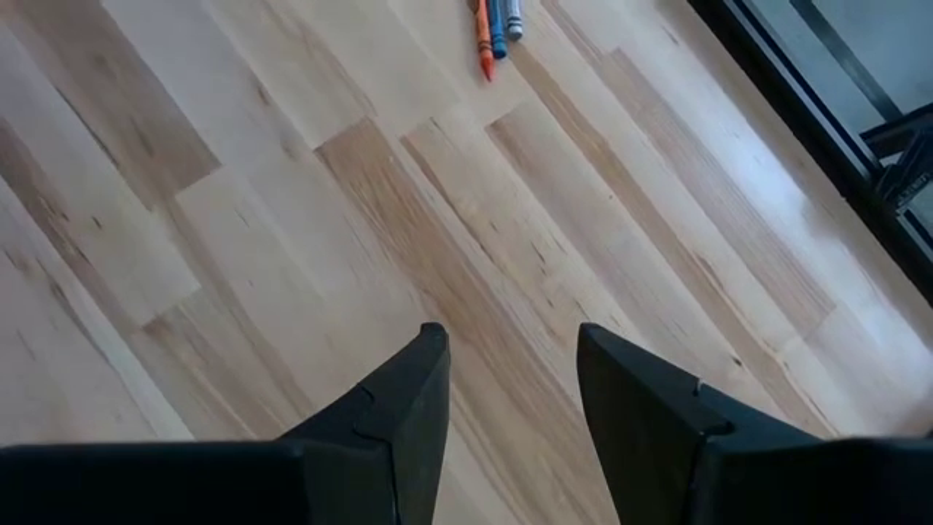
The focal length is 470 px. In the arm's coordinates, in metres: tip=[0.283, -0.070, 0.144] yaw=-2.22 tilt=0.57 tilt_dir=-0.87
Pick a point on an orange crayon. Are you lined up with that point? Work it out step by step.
Orange crayon: at (484, 41)
Spot straight below the gripper: (455, 350)
Gap right in the picture ≈ 0.016 m
Gap up in the picture ≈ 0.186 m
Picture right, in the arm's axes = (cos(yaw), sin(yaw)) = (cos(-2.22), sin(-2.22)) = (-0.605, -0.797)
Picture up, in the arm's axes = (-sin(yaw), cos(yaw)) = (0.797, -0.605)
Move = gap right × picture right + gap up × picture up = 0.016 × (-0.605, -0.797) + 0.186 × (0.797, -0.605) = (0.139, -0.125) m
Goal = tip + move = (0.283, -0.070) + (0.139, -0.125) = (0.422, -0.195) m
Length of the move = √(0.139² + (-0.125)²) = 0.187 m
Lined up (within 0.02 m)? 0.187 ≥ 0.02, so no
